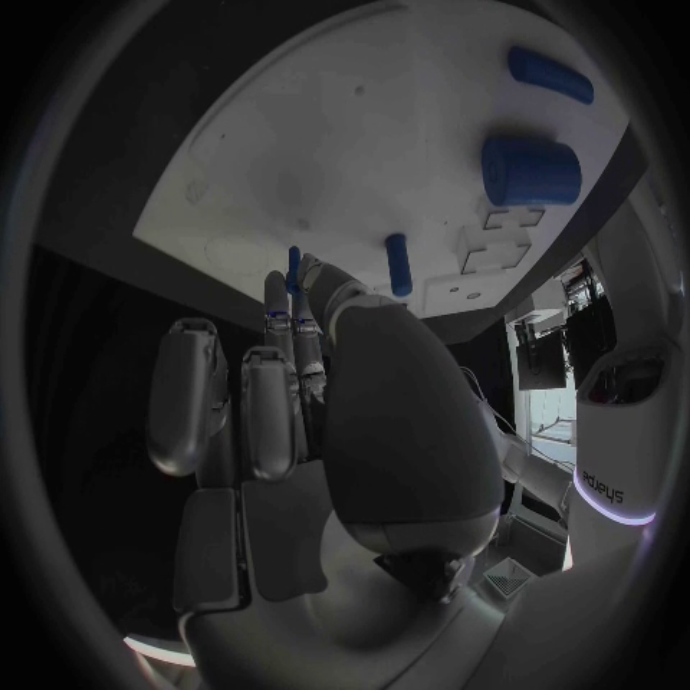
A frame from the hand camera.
1. Which of the two, the spot at pixel <273, 186> or the spot at pixel <364, 237>, is further from the camera?
(A) the spot at pixel <364, 237> (B) the spot at pixel <273, 186>
A
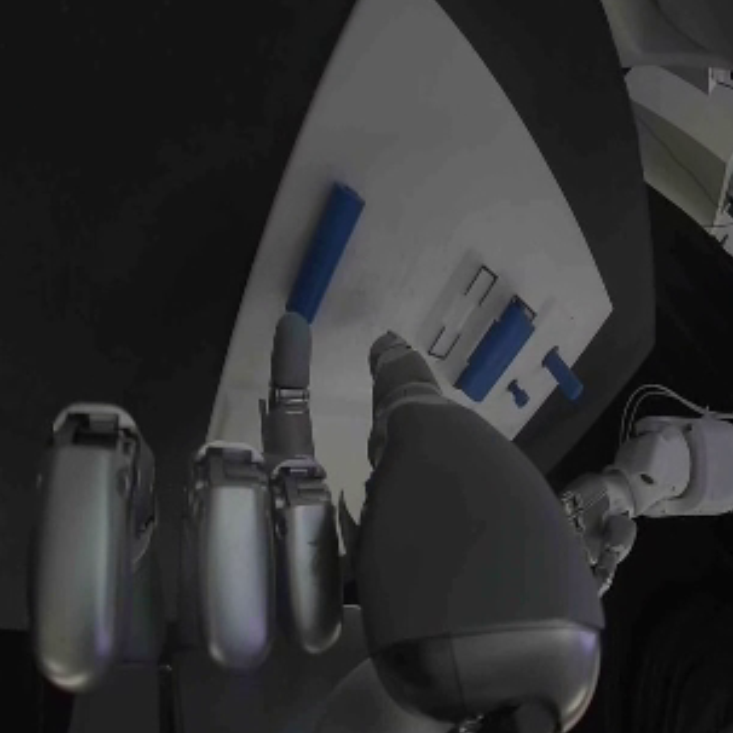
2. Which of the two, the spot at pixel <199, 221> or the spot at pixel <516, 110>, is further from the camera?
(A) the spot at pixel <516, 110> (B) the spot at pixel <199, 221>
A
